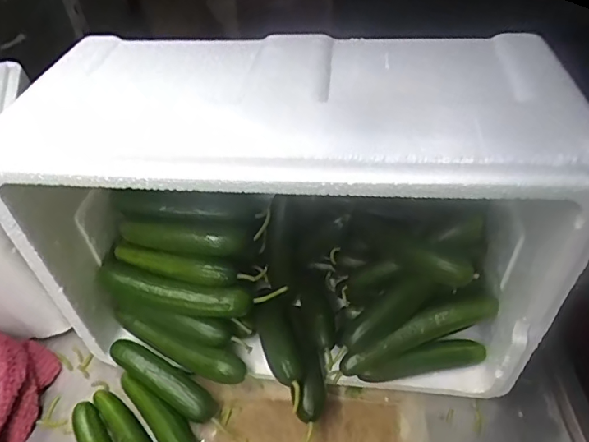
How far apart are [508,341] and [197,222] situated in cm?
30.4

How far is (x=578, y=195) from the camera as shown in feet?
0.894

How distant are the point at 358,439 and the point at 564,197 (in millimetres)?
303

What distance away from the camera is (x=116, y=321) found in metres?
0.508

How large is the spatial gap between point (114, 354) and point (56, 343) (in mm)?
116

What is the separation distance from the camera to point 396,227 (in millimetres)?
419

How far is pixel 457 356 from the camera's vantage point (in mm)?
453

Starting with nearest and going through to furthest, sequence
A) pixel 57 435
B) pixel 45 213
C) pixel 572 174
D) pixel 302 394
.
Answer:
pixel 572 174
pixel 45 213
pixel 302 394
pixel 57 435

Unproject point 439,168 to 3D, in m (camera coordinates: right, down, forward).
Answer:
(0.088, -0.032, 0.282)

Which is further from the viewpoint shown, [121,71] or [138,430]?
[138,430]

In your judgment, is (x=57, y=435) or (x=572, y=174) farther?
(x=57, y=435)

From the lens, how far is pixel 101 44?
433mm

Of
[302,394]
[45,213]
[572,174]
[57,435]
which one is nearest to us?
[572,174]

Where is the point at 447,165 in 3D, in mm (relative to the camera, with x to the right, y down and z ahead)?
(92, -33, 279)

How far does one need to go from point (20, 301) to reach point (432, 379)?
0.434m

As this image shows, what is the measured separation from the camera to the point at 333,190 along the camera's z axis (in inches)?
11.66

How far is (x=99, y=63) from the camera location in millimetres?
413

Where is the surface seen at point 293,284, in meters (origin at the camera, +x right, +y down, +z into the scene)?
(-0.001, 0.072, 0.522)

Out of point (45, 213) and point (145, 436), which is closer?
point (45, 213)

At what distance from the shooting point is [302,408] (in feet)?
1.402

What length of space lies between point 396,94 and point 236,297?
242 mm

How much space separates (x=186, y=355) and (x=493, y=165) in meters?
0.347

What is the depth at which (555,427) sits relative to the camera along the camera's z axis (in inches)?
17.56
